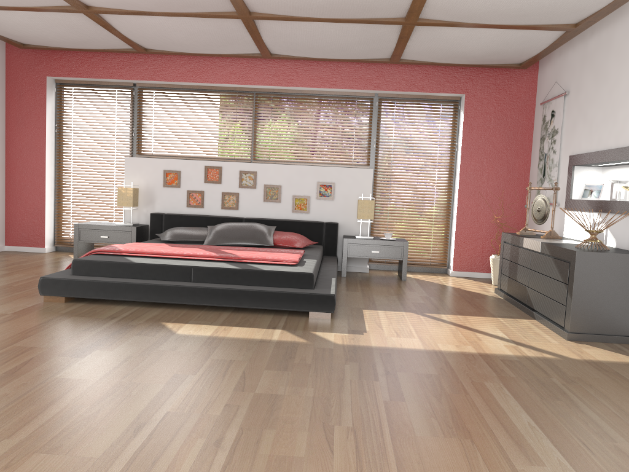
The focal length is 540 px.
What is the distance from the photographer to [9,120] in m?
6.50

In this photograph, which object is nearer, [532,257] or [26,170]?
[532,257]

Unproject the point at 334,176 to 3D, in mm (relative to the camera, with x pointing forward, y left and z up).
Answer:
(6270, -230, 689)

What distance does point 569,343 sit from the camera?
11.8 feet

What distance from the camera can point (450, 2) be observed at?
400 centimetres

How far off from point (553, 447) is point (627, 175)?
11.0ft

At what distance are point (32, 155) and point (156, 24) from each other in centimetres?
268

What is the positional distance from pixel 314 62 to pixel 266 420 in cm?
494

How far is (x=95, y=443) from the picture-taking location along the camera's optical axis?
1913 mm

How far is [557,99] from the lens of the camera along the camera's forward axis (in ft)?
18.1

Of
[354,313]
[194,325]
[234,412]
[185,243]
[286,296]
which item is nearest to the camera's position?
[234,412]

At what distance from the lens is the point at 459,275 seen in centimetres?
637

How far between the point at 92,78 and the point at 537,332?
553 centimetres

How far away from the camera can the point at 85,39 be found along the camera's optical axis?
5.53 meters

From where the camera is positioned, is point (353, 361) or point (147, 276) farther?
point (147, 276)

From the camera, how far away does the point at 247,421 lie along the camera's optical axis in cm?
215

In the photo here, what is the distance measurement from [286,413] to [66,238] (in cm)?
546

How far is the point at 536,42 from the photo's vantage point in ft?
16.2

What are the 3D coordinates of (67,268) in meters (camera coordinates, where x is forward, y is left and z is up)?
(4.50, 2.04, -0.27)

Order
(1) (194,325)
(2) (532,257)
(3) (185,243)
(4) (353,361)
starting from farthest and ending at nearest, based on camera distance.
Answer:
(3) (185,243), (2) (532,257), (1) (194,325), (4) (353,361)

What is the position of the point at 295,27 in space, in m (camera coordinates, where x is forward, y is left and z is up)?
(4.87, 0.17, 1.86)

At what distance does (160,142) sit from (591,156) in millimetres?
4707

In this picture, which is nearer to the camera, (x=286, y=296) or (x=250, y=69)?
(x=286, y=296)
